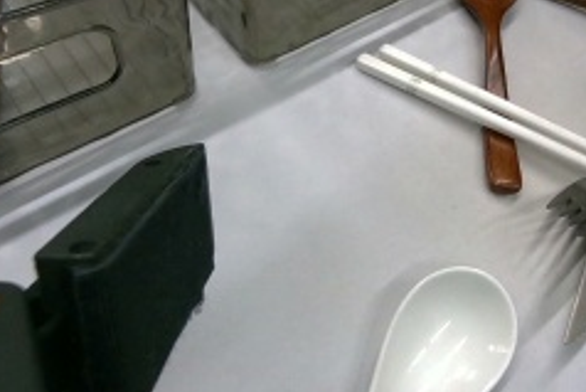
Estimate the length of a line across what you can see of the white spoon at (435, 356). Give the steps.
Real span ≈ 4.2 cm
Edge pixels: (385, 339), (499, 378)
Span in pixels = √((499 - 385)² + (378 - 339)²) = 120 px
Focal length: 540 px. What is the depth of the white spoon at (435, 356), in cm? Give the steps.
Depth = focal length × real span / span in pixels = 540 × 4.2 / 120 = 18.9 cm
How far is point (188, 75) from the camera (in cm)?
23.9
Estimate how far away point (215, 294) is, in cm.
20.1
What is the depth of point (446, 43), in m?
0.303
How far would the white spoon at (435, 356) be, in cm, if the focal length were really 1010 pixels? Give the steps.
Depth = focal length × real span / span in pixels = 1010 × 4.2 / 120 = 35.4 cm
